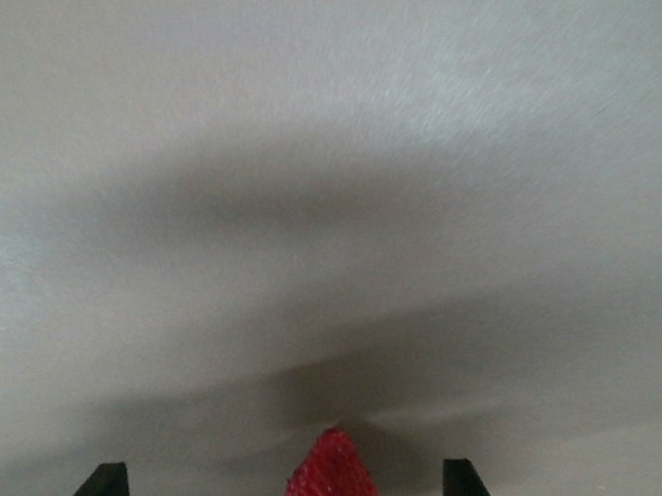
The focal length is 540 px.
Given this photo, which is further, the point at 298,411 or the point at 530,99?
the point at 298,411

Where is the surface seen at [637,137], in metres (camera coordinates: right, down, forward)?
(0.085, -0.031, 0.151)

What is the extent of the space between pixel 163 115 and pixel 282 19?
4.4 cm

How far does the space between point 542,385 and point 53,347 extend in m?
0.160

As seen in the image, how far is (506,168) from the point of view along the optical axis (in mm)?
155

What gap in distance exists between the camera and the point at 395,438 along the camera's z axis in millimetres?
172

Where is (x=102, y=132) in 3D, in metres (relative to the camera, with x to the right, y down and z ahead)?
(-0.069, -0.035, 0.161)

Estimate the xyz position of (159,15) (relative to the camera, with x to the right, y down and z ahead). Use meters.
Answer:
(-0.049, -0.066, 0.153)

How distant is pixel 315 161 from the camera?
0.158 meters

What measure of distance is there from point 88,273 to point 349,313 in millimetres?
84

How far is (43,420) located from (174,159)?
0.103m

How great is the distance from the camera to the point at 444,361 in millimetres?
166

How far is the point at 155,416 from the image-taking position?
0.177 m

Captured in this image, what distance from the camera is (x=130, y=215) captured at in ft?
0.541

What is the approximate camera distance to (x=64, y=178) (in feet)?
0.540

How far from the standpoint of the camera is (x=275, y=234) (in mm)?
163

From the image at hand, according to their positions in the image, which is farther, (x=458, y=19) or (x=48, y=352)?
(x=48, y=352)

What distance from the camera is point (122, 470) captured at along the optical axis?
5.57 inches

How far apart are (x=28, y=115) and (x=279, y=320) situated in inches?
3.90

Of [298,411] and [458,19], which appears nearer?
[458,19]

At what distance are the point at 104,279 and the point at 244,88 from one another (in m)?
0.075
